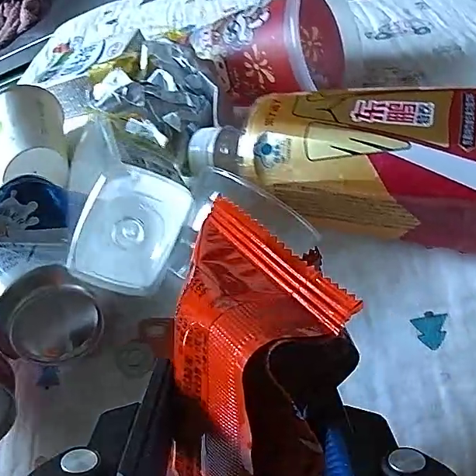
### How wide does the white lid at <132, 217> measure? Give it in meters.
0.043 m

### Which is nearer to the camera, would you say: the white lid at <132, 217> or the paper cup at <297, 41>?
the white lid

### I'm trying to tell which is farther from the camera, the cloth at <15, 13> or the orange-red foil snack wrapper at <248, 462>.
the cloth

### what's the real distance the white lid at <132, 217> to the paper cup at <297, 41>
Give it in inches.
5.1 in

